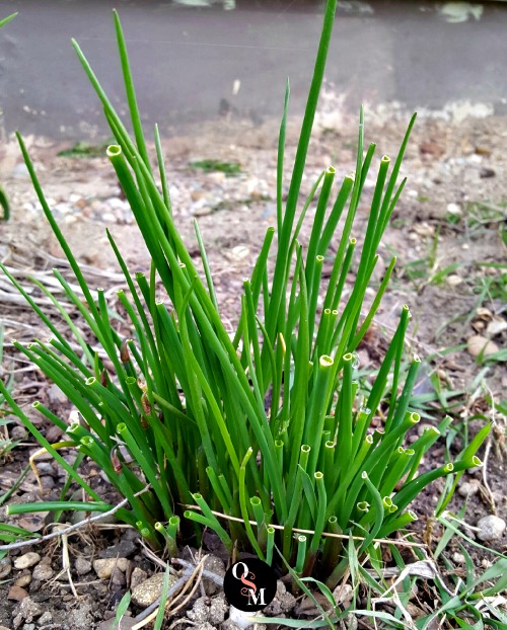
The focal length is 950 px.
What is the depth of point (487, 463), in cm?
60.7
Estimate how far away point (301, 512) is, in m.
0.458
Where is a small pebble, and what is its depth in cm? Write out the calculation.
Position in the image: (149, 589)
Edge pixels: (133, 603), (173, 575)
Size in the image = sqrt((173 - 133)^2 + (603 - 575)^2) = 49 px
True size: about 2.5 cm
Depth = focal length * true size / size in the image = 950 * 2.5 / 49 = 48.5 cm
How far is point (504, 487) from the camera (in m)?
0.589
